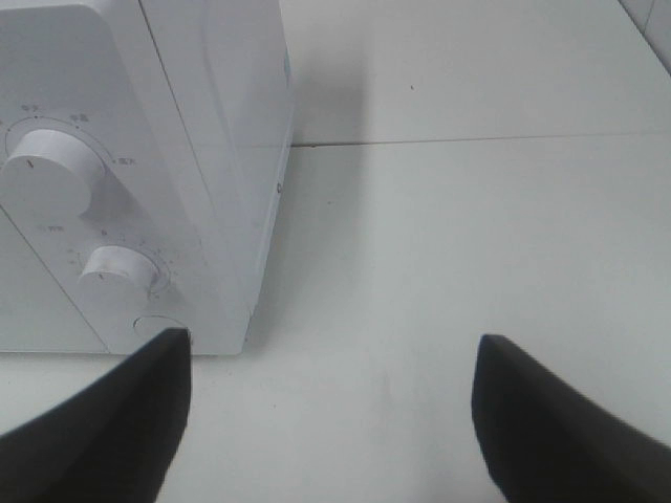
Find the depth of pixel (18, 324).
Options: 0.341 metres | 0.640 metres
0.341 metres
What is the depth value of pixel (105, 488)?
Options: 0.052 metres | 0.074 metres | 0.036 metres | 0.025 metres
0.074 metres
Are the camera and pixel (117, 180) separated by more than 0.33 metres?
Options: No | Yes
No
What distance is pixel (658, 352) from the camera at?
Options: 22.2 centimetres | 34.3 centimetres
34.3 centimetres
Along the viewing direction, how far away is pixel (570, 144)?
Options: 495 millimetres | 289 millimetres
495 millimetres
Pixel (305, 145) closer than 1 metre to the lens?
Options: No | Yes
Yes
